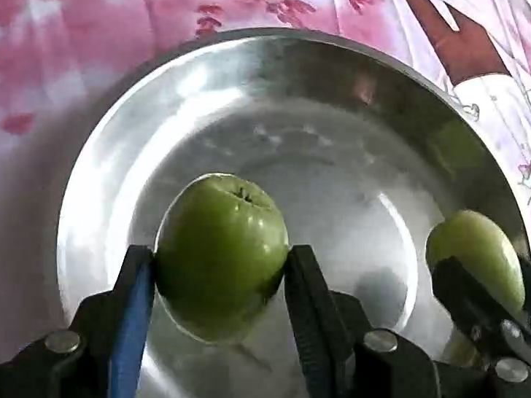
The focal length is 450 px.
dist the silver tray at <357, 147> to the green fruit at <223, 246>?
A: 9.5 centimetres
B: 16.2 centimetres
C: 5.5 centimetres
D: 3.2 centimetres
B: 16.2 centimetres

the green fruit at <223, 246>, width
A: 7.0 centimetres
B: 3.5 centimetres
C: 1.8 centimetres
D: 14.0 centimetres
B: 3.5 centimetres

Can you see whether the green fruit at <223, 246> or the silver tray at <357, 147> is farther from the camera?
A: the silver tray
B: the green fruit
A: the silver tray

